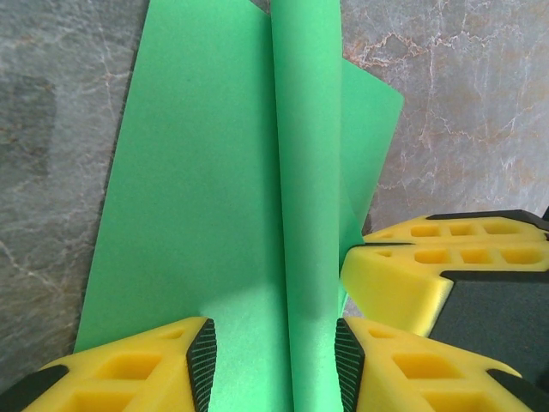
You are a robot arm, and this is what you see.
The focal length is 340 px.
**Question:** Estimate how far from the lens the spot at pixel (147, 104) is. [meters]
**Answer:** 0.074 meters

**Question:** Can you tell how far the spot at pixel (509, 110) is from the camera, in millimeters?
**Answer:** 234 millimeters

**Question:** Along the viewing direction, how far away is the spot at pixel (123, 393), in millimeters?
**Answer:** 57 millimeters

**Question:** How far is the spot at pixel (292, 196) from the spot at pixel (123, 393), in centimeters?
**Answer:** 6.1 centimeters

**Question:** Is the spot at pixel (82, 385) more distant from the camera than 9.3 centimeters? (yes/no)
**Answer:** No

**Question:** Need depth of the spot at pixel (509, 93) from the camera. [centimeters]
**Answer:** 23.0 centimeters

